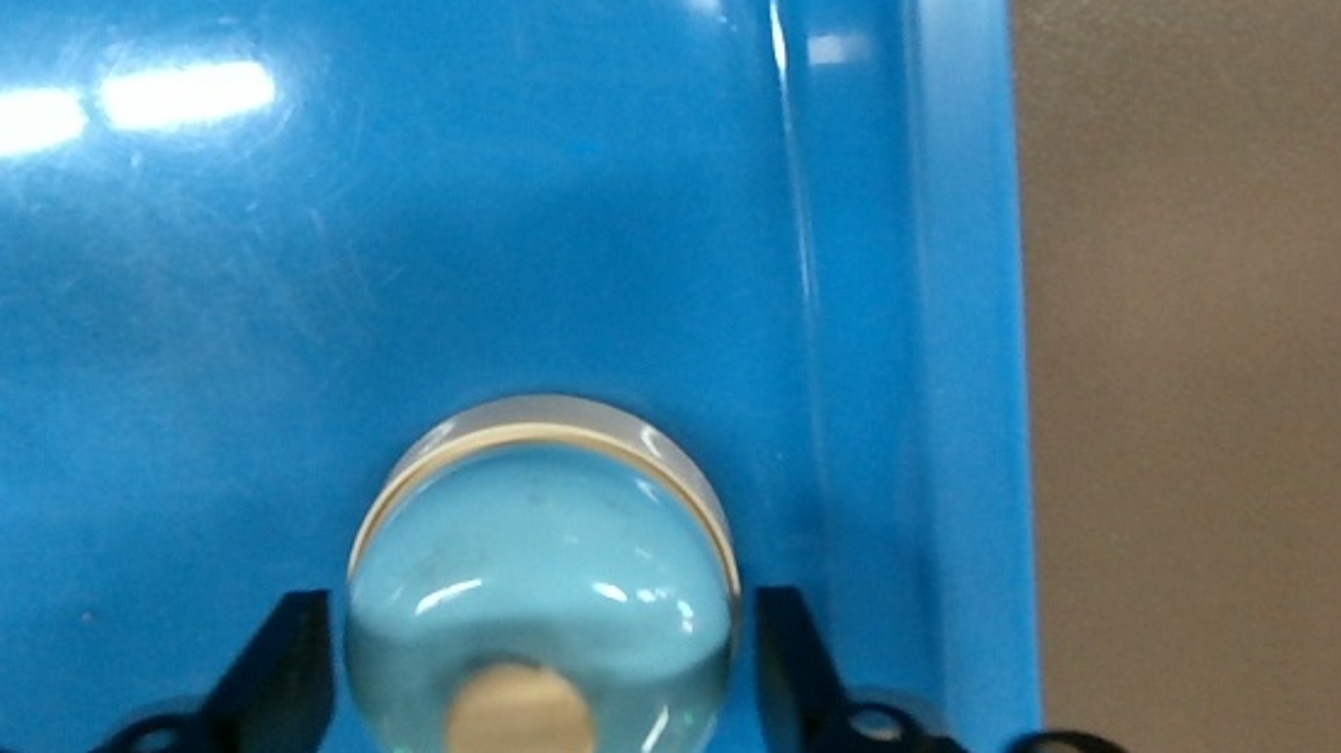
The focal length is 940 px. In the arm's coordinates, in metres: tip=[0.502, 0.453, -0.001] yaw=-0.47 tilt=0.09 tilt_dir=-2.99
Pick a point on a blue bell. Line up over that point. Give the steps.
Blue bell: at (542, 608)
Spot straight below the gripper: (541, 622)
Error right in the image ≈ 0.005 m
Error up in the image ≈ 0.021 m
Image right, in the arm's axes = (cos(yaw), sin(yaw)) = (cos(-0.47), sin(-0.47)) = (0.892, -0.453)
Image up, in the arm's axes = (-sin(yaw), cos(yaw)) = (0.453, 0.892)
Move = error right · image right + error up · image up = 0.005 · (0.892, -0.453) + 0.021 · (0.453, 0.892) = (0.014, 0.016) m
Goal = tip + move = (0.502, 0.453) + (0.014, 0.016) = (0.516, 0.469) m
Length of the move = √(0.014² + 0.016²) = 0.021 m
Lined up to begin with (within 0.02 m)? 0.021 ≥ 0.02, so no
